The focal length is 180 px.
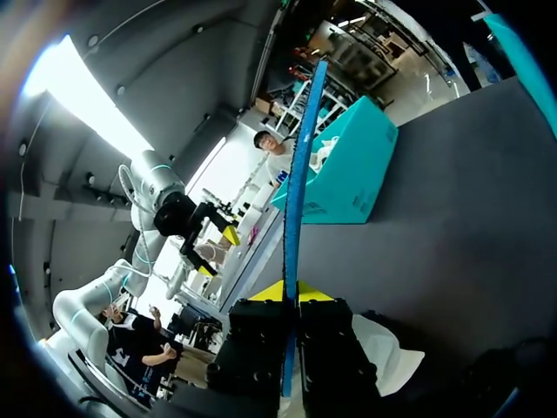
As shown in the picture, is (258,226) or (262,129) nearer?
(258,226)

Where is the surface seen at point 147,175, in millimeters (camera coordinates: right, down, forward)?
(-342, -92, 325)

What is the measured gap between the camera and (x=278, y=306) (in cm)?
7.1

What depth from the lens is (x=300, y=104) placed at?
10.937 feet

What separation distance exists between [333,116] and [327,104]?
286 millimetres

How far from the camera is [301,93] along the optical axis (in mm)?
2993

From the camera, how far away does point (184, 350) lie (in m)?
1.008

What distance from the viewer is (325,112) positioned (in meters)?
3.282

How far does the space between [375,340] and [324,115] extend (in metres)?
3.909

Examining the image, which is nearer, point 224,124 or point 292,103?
point 292,103

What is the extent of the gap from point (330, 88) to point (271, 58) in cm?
168.1

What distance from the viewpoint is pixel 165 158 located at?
11.890 ft

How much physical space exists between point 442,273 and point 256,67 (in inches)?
184.28

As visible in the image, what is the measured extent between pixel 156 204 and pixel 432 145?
595 mm

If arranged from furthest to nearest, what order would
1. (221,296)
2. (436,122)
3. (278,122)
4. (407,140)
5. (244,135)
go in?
1. (244,135)
2. (278,122)
3. (221,296)
4. (407,140)
5. (436,122)

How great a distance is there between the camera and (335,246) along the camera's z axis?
0.403 meters

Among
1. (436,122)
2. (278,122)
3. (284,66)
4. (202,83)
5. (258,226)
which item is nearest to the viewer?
(436,122)

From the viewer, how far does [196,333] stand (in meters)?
1.516

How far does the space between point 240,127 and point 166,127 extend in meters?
2.170

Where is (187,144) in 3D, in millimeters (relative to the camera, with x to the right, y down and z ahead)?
(-2876, -1926, 4163)

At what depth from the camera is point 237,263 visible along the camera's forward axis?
1.555m

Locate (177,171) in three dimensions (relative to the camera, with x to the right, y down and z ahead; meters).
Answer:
(-3.080, -1.155, 4.096)

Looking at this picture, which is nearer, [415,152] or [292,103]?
[415,152]
